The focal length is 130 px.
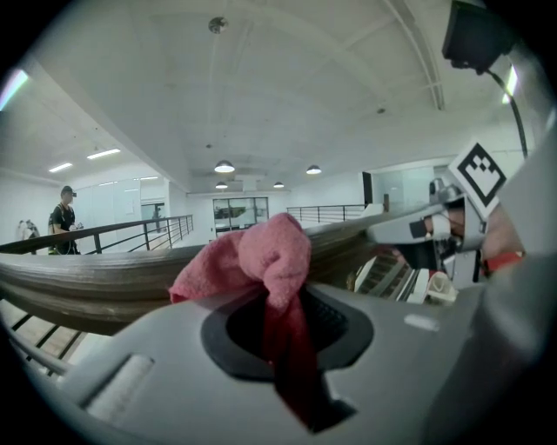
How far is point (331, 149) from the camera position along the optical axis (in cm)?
470.5

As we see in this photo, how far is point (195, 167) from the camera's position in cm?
524.3

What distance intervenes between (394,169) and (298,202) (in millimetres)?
5057

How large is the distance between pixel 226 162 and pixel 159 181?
3922 millimetres

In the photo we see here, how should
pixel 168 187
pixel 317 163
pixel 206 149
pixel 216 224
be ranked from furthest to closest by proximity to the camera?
pixel 216 224, pixel 317 163, pixel 206 149, pixel 168 187

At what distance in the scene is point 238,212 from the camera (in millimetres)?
7665

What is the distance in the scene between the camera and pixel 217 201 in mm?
7033

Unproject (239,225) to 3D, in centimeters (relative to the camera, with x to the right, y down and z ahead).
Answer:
(-240.1, 64.1, 774.0)

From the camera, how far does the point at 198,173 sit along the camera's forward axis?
233.83 inches

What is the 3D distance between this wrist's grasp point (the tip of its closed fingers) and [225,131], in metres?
4.640

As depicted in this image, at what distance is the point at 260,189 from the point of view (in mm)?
8021

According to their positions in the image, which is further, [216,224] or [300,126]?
[216,224]

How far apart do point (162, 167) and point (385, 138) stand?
235.12 inches

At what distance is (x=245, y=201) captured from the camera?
25.886ft

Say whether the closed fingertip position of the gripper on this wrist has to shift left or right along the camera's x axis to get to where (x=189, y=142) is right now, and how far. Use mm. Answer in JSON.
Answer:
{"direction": "left", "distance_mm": 3014}

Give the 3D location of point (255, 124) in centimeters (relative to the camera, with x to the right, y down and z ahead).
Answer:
(-71.5, -273.6, 344.7)

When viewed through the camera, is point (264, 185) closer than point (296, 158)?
No

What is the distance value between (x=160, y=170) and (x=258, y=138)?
322.8 cm

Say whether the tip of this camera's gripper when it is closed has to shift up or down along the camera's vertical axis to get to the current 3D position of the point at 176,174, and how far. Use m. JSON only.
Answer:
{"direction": "up", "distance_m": 1.313}

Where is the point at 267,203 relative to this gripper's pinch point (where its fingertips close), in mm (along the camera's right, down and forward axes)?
(-766, -798, 8402)

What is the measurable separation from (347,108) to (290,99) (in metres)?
1.568

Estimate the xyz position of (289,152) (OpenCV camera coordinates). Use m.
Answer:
(0.444, -2.722, 5.334)

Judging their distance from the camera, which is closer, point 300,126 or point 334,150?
point 300,126

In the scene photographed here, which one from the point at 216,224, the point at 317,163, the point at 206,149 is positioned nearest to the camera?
the point at 206,149

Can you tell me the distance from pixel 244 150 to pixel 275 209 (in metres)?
4.522

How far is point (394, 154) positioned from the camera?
2881 millimetres

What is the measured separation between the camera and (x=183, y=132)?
9.795 ft
